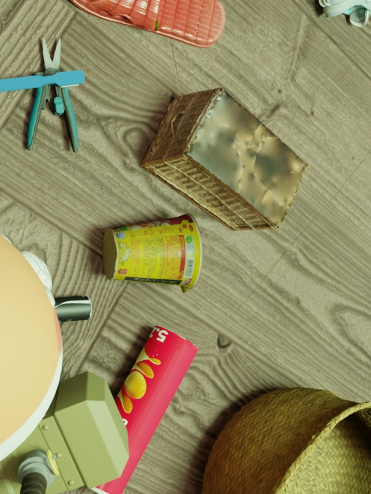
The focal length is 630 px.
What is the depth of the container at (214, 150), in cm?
85.9
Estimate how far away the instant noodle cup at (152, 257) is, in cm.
82.5
